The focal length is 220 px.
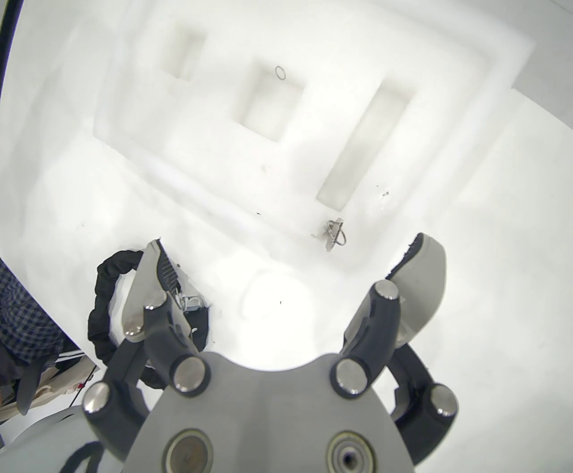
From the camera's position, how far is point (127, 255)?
0.838 feet

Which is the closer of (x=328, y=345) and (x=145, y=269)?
(x=145, y=269)

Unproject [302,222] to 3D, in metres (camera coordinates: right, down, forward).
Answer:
(0.018, -0.004, 0.168)

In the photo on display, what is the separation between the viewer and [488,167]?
15.2cm

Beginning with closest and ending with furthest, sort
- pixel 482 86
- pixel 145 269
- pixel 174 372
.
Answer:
pixel 174 372, pixel 145 269, pixel 482 86

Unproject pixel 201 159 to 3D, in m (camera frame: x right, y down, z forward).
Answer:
(-0.066, -0.058, 0.181)

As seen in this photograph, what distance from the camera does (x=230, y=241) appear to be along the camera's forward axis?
228mm

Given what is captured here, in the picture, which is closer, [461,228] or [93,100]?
[461,228]

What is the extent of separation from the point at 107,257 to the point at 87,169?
12.2cm

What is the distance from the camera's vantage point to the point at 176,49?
0.565ft

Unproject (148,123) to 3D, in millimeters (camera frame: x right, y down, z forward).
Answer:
(-118, -95, 189)

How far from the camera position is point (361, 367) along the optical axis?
0.056 meters

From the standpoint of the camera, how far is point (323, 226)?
0.165 metres

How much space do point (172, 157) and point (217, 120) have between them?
53mm

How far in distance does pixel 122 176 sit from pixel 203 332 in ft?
0.700

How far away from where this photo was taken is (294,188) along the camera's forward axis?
166 millimetres

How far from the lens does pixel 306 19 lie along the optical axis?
0.447ft

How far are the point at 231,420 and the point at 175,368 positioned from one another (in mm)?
22

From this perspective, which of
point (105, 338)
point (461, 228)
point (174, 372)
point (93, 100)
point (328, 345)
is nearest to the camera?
point (174, 372)

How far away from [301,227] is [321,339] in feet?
0.428

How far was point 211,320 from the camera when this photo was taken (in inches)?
10.11

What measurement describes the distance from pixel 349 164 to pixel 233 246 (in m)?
0.141

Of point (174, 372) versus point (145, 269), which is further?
point (145, 269)
